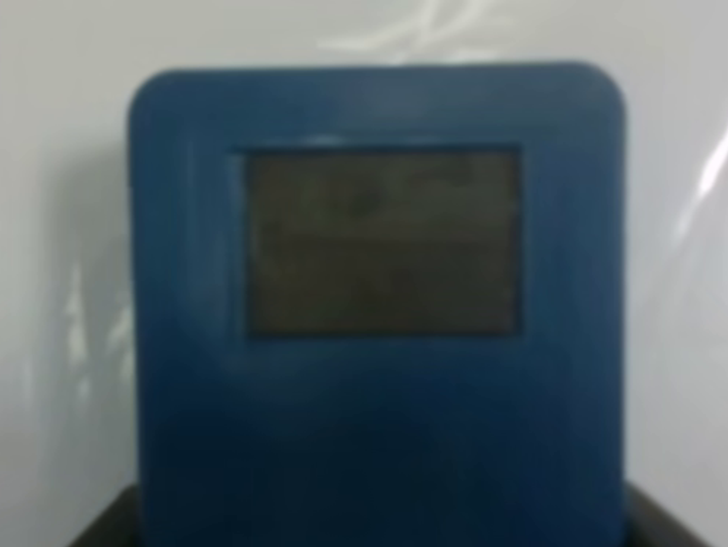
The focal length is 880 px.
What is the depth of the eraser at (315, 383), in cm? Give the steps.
Physical size ≈ 5.2 cm
Edges: (137, 384), (621, 383)
Size in the image = √((621 − 137)² + (384 − 383)²) = 484 px
Depth = focal length × physical size ÷ size in the image = 880 × 5.2 ÷ 484 = 9.5 cm
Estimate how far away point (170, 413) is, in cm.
9.6
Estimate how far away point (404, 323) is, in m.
0.094
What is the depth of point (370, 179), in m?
0.093
